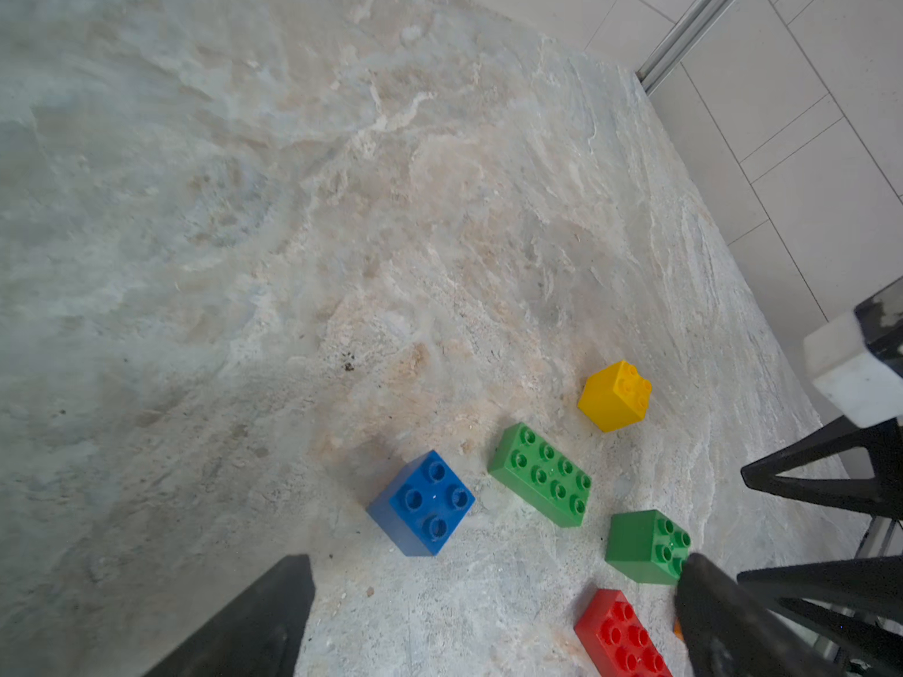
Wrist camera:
**What distance lies between the small green brick seen at (529, 466) and the tips of the gripper?**
around 13.5cm

**camera to the small blue plastic brick seen at (418, 509) distance pls**
around 16.4cm

**Does the small blue plastic brick seen at (418, 509) lie on the left-hand or right-hand side of the gripper?**
left

